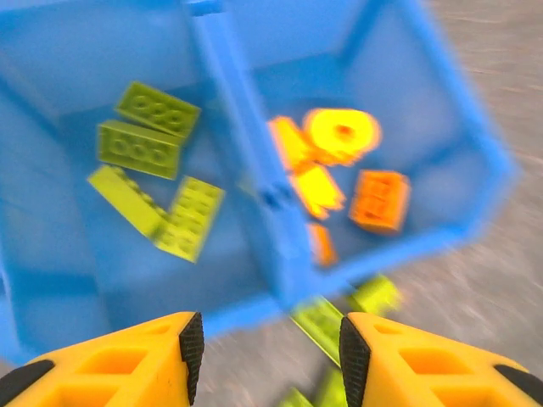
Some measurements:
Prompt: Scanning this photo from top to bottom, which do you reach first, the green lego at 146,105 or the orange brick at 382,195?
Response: the green lego

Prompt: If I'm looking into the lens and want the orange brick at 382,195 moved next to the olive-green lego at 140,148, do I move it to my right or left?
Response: right

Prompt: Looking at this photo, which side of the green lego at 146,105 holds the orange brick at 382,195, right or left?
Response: right

